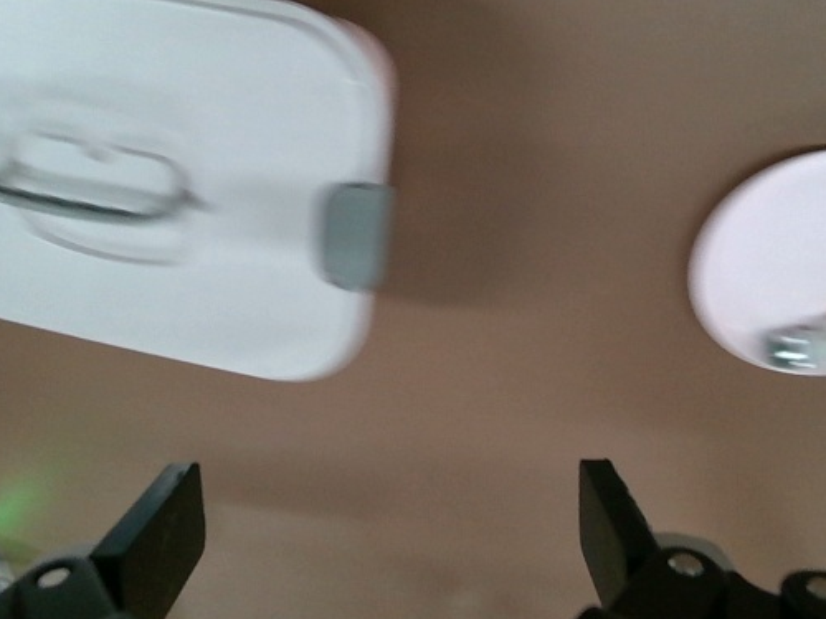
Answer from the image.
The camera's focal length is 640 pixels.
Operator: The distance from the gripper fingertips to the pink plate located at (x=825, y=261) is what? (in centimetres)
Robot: roughly 43.9 cm
